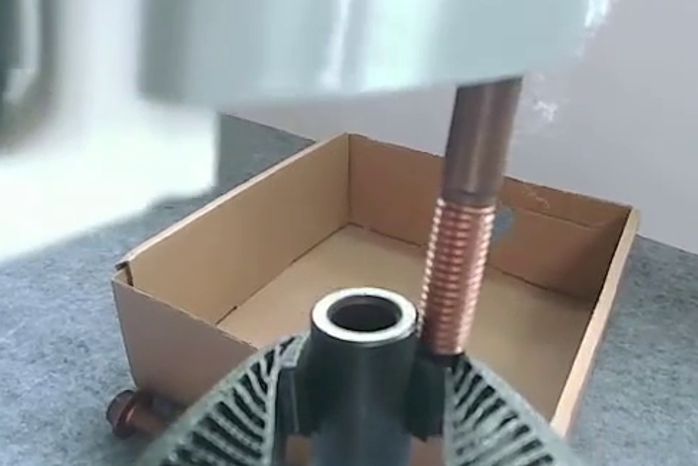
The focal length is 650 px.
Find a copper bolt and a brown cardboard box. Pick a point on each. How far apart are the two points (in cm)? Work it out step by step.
Copper bolt: at (132, 415), depth ≈ 26.6 cm
Brown cardboard box: at (230, 280), depth ≈ 33.2 cm
Offset in the image plane ≈ 5.2 cm
Depth offset = 33.2 − 26.6 = 6.6 cm
Distance = √(offset in the image plane² + depth offset²) = √(5.2² + 6.6²) = 8.4 cm
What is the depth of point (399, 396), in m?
0.113
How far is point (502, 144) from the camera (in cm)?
9.0
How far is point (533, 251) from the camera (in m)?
0.387
